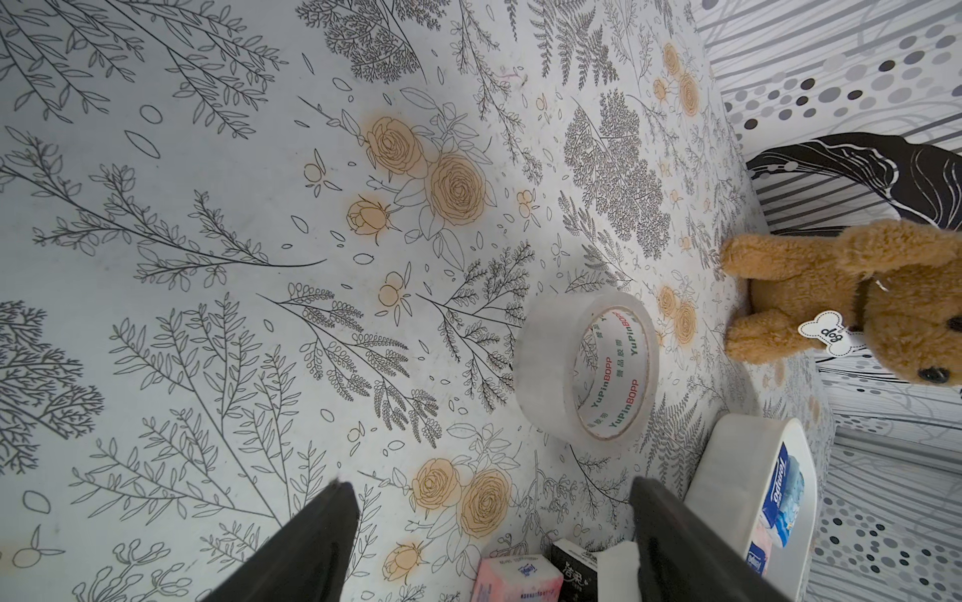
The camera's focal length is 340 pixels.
How much distance separates the camera from the tape roll at pixel (603, 345), in centimetres? No need to be exact. Format: JSON
Answer: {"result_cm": 27}
Which way is the tape roll at pixel (603, 345), left or right of the gripper jaws? Format: JSON
Answer: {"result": "right"}
